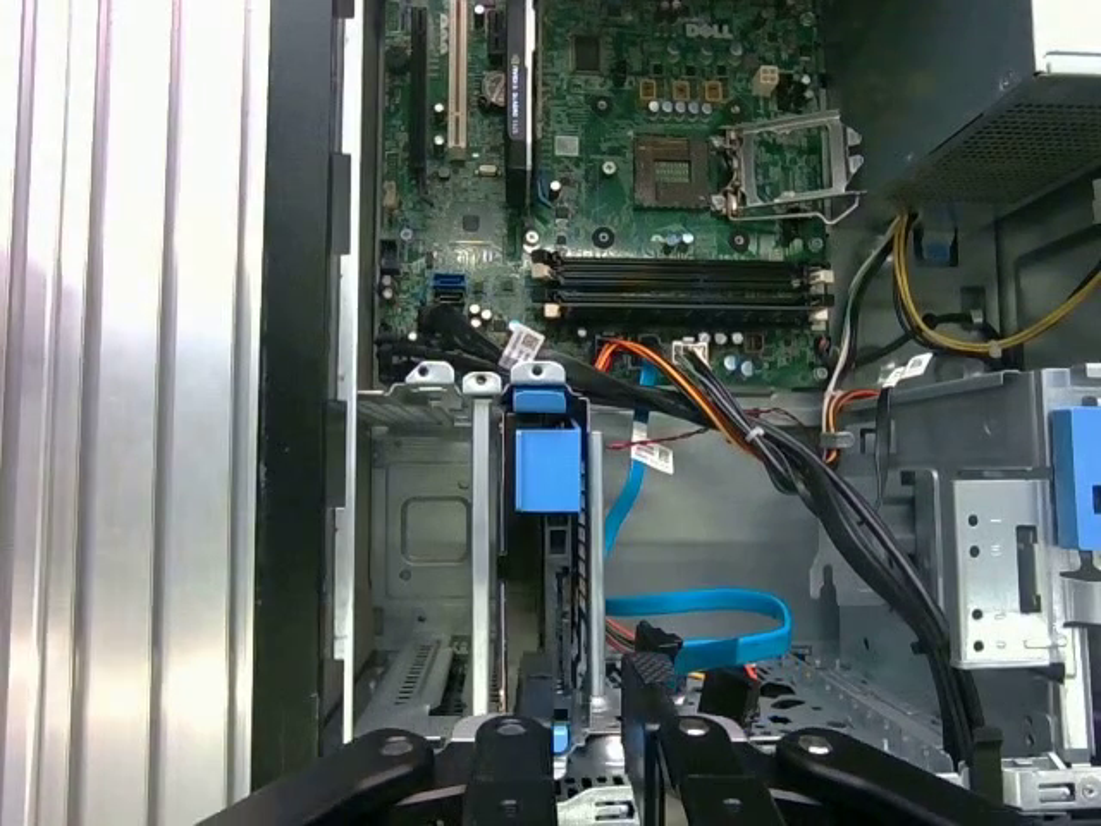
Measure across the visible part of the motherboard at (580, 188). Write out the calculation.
Real size ≈ 23.5 cm
Edge pixels: (382, 184), (831, 195)
Size in the image = √((831 − 382)² + (195 − 184)²) = 449 px
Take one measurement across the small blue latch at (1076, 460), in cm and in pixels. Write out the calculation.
Real size ≈ 4.5 cm
Edge pixels: (1076, 408), (1076, 548)
Size in the image = 548 − 408 = 140 px
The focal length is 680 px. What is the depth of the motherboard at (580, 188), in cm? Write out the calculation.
Distance = focal length × real size ÷ size in the image = 680 × 23.5 ÷ 449 = 35.6 cm
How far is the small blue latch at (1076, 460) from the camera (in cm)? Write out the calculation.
Distance = focal length × real size ÷ size in the image = 680 × 4.5 ÷ 140 = 21.9 cm
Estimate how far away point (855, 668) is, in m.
0.350
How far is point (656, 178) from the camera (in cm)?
37.2
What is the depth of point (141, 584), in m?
0.356
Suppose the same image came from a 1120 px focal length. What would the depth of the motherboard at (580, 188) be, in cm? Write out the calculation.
Distance = focal length × real size ÷ size in the image = 1120 × 23.5 ÷ 449 = 58.6 cm
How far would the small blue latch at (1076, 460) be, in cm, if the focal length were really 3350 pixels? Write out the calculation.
Distance = focal length × real size ÷ size in the image = 3350 × 4.5 ÷ 140 = 107.7 cm
